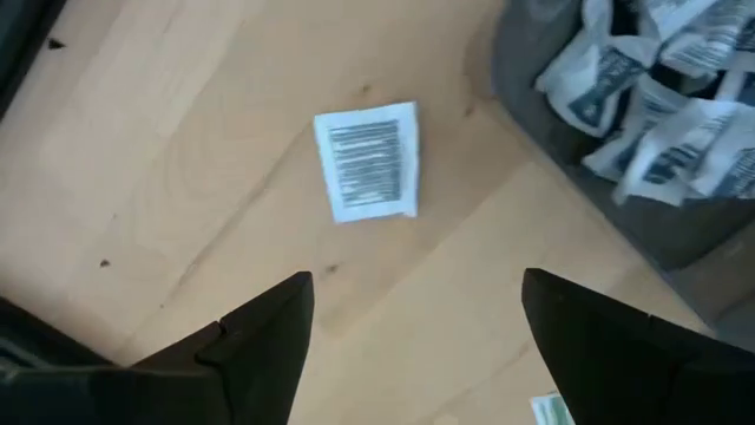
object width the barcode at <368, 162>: 3.2 cm
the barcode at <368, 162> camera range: 18.9 cm
